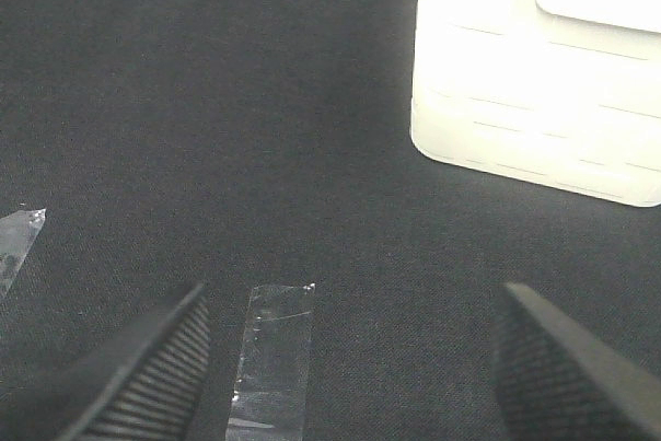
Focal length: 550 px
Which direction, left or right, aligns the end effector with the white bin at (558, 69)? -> Right.
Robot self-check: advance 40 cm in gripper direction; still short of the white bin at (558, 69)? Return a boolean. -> False
